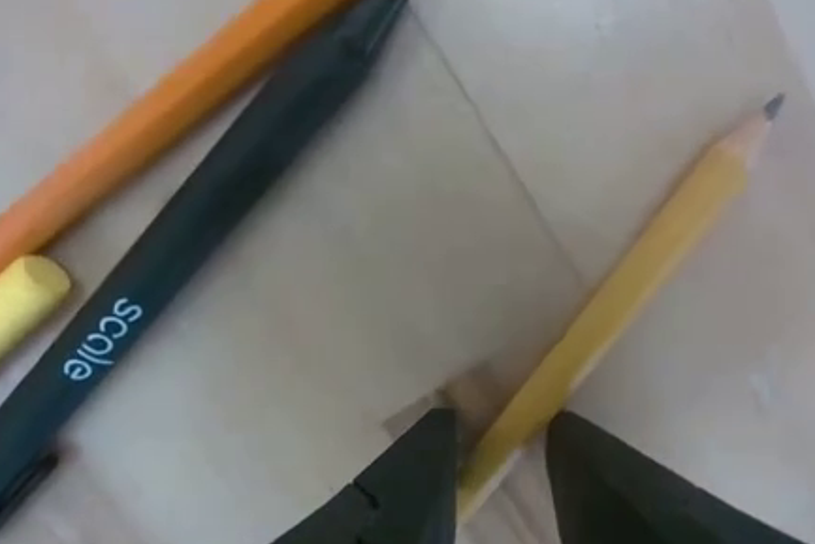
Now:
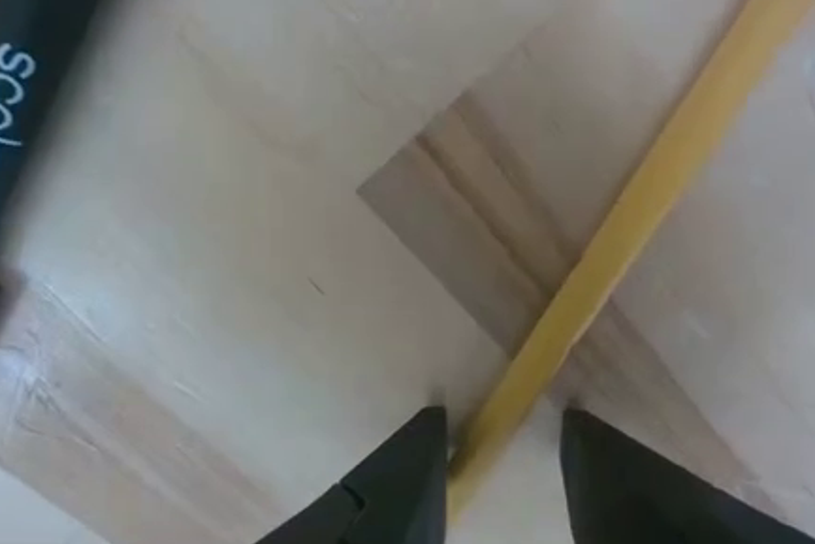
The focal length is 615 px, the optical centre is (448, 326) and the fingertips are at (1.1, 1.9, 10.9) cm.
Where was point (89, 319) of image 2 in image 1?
[128, 491]
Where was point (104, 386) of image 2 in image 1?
[127, 539]
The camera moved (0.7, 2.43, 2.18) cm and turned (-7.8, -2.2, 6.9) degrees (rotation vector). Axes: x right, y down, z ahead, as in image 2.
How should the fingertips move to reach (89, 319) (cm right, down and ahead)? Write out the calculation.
Same point in image 1: (128, 491)
Lens distortion: small
With the camera's turn undone = (128, 491) rotated by (7.8, 2.2, -6.9) degrees = (182, 436)
Parallax in y = 436 - 319 = 117 px
Pixels from centre = 436 - 326 = 110 px
Depth = (focal length * move down - pixels from centre * move ahead) / parallax = (615 * 2.43 - 110 * 2.18) / 117 = (1494.45 - 239.8) / 117 = 1254.65 / 117 = 10.7 cm
Right of the camera = (x - centre x) * depth / focal length = (89 - 448) * 10.7 / 615 = -6.2 cm
Down from the camera = (y - centre y) * depth / focal length = (319 - 326) * 10.7 / 615 = -0.1 cm
Offset = (right, down, depth) - fingertips = (-6.2, -0.1, 10.7) - (1.1, 1.9, 10.9) = (-7.3, -2.0, -0.2) cm
Would the fingertips close on that exact spot? no
